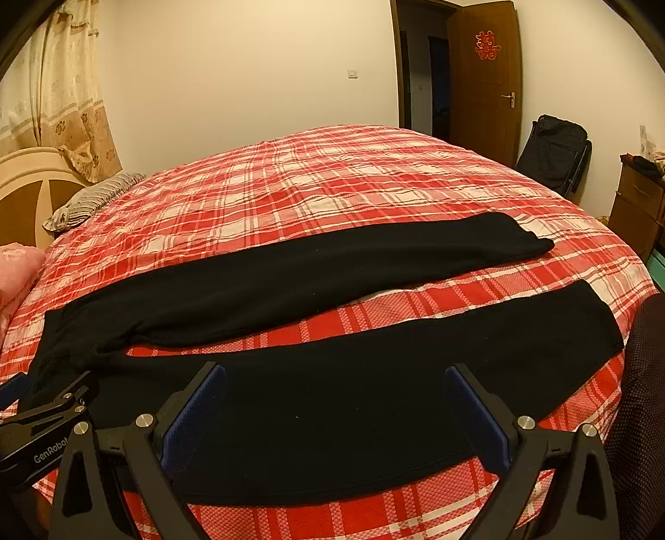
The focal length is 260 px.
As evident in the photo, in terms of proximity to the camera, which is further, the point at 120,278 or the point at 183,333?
the point at 120,278

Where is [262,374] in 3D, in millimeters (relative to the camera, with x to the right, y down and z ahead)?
(-58, 85, 200)

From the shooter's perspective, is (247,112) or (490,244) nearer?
(490,244)

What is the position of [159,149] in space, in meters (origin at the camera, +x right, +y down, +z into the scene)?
(-1.365, -0.990, 1.609)

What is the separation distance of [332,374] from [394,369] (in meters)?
0.05

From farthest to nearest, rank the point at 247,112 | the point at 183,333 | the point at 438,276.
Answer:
the point at 247,112 → the point at 438,276 → the point at 183,333

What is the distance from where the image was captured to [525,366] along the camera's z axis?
0.18 meters

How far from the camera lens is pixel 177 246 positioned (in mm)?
405

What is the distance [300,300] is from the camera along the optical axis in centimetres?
26.0

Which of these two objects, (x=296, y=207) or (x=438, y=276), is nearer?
(x=438, y=276)

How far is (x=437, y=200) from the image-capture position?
454mm

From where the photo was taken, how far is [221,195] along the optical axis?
603 mm

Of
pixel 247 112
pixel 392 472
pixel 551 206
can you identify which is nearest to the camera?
pixel 392 472

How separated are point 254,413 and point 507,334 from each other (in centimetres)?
23.3

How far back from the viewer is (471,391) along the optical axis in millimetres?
80

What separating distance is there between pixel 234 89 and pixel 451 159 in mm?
1835

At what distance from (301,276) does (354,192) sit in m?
0.26

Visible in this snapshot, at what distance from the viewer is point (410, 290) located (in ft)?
0.87

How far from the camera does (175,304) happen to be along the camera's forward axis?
27.9cm

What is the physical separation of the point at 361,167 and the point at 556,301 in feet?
1.74

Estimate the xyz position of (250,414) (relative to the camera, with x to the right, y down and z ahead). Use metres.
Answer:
(-0.063, 0.110, 0.173)

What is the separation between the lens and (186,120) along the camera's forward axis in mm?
1598

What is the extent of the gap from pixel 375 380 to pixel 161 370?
0.644 feet
